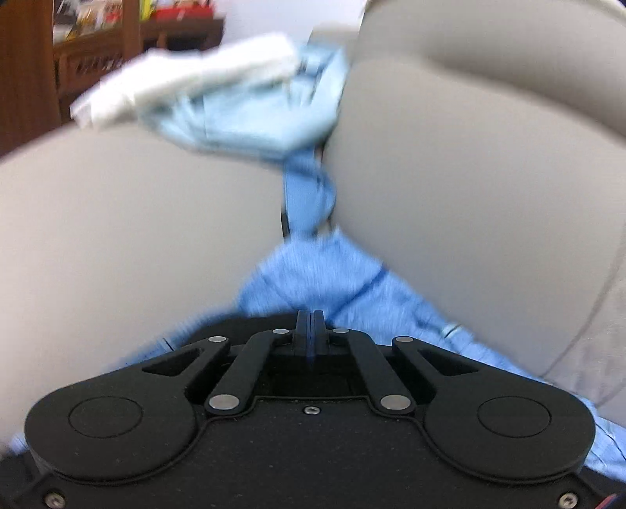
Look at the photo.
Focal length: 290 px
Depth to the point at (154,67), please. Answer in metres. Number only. 0.253
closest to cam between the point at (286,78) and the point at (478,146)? point at (478,146)
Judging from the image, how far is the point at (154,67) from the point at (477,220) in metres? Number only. 0.381
